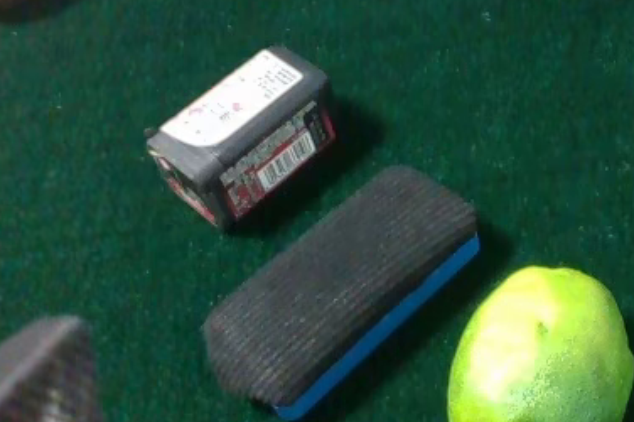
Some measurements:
The width of the eraser at pixel (287, 336) is five centimetres.
The estimated length of the eraser at pixel (287, 336) is twelve centimetres.
Along the camera's viewing axis, the eraser at pixel (287, 336) is forty centimetres out.
